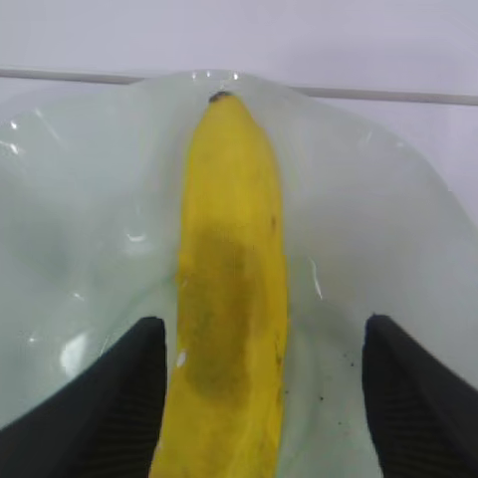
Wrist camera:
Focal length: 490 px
Query: From the tips of the fingers, how far forward along the approach axis is the banana?
Result: 1.5 inches
Query: what's the side-to-side gap from the fingers to the banana
Result: left: 0.4 inches
